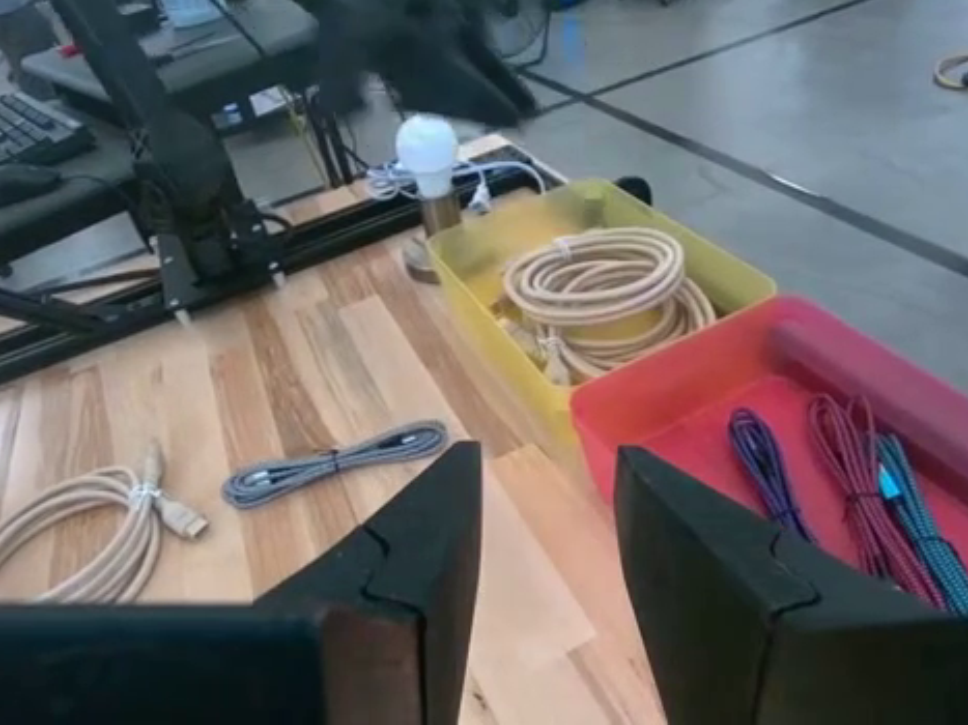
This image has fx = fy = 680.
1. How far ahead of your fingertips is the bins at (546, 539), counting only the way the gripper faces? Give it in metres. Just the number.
0.262
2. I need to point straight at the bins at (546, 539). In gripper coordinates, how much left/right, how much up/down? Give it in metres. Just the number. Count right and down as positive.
0.024, 0.200
